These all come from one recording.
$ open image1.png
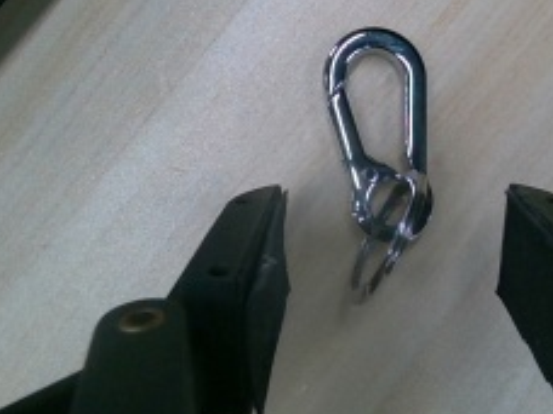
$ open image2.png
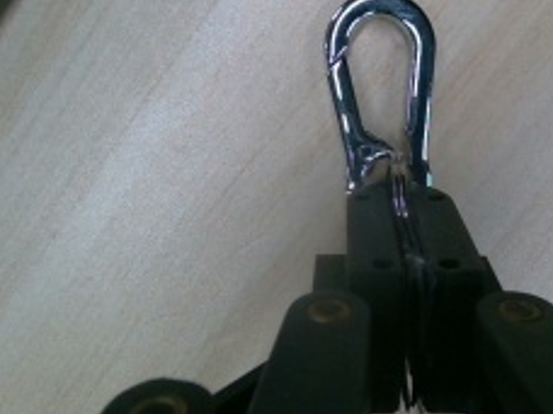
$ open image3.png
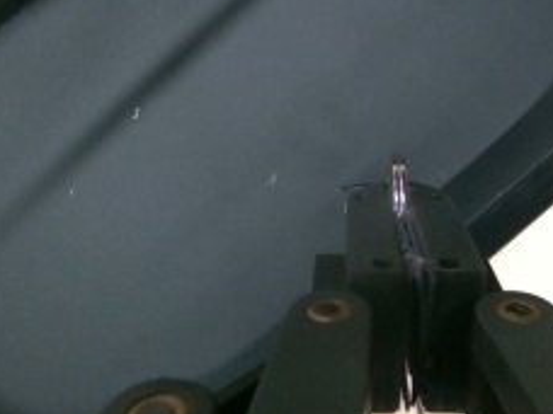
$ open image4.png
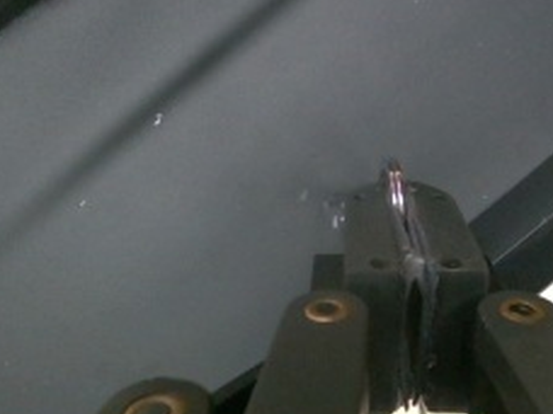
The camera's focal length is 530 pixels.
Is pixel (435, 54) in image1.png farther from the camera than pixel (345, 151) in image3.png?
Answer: no
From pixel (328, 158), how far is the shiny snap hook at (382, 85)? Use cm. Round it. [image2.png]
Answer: 2 centimeters
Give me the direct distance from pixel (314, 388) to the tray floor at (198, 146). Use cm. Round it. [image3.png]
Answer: 13 centimeters
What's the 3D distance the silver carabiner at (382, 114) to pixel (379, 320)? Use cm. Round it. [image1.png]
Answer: 5 centimeters
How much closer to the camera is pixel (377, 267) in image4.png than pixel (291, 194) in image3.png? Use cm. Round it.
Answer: 10 centimeters
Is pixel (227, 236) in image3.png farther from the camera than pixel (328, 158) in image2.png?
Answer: yes
